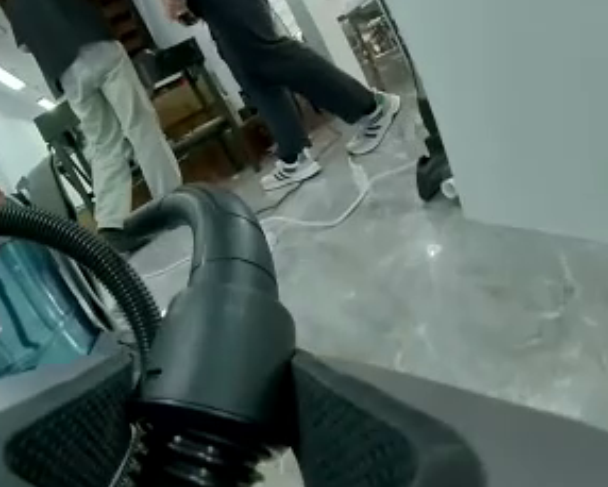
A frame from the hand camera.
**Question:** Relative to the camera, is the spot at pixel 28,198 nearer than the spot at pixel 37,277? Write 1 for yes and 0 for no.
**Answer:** 0

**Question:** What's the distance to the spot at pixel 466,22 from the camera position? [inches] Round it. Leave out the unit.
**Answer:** 14

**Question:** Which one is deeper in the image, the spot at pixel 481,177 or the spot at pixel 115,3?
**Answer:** spot at pixel 115,3

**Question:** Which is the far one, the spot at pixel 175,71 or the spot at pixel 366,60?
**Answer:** spot at pixel 366,60

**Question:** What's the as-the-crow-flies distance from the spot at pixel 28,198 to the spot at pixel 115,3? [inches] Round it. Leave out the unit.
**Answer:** 140

